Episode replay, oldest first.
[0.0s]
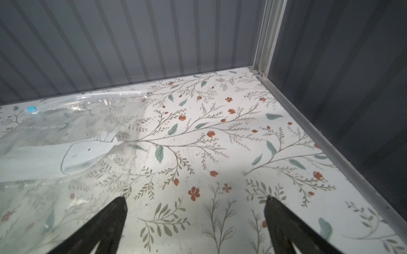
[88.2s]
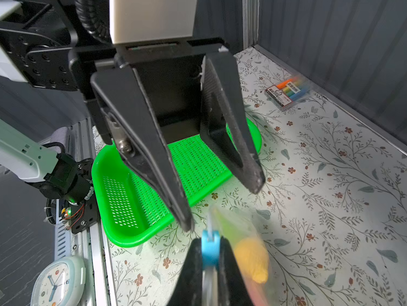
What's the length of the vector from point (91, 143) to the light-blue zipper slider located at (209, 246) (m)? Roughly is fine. 0.68 m
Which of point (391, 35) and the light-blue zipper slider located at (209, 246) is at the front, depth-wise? The light-blue zipper slider located at (209, 246)
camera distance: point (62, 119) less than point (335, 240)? No
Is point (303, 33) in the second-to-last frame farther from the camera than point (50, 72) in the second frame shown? Yes
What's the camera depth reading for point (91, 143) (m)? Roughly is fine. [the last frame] 0.65 m
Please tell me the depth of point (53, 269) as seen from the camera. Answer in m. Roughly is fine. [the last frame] 0.42 m
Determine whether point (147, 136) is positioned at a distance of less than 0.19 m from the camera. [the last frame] Yes
